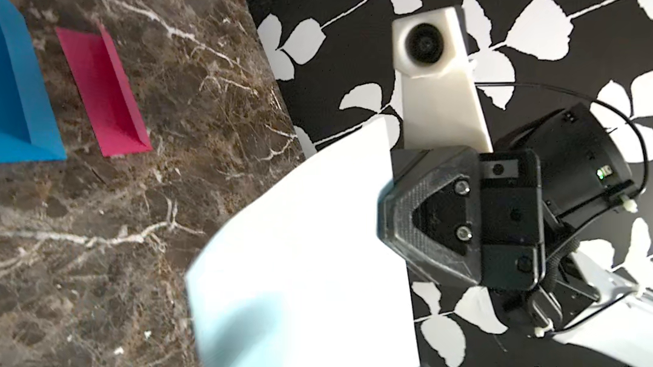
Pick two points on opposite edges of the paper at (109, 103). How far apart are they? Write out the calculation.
Physical size ≈ 11.9 cm
Opposite edges: (83, 32), (128, 153)
Size in pixels = √((128 − 83)² + (153 − 32)²) = 129 px
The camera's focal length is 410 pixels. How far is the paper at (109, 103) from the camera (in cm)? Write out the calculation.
Depth = focal length × physical size / size in pixels = 410 × 11.9 / 129 = 37.8 cm
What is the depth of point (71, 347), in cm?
28.1
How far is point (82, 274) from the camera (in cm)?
30.7
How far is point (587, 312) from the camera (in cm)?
30.3
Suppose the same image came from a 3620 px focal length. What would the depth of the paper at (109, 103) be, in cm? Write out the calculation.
Depth = focal length × physical size / size in pixels = 3620 × 11.9 / 129 = 333.9 cm
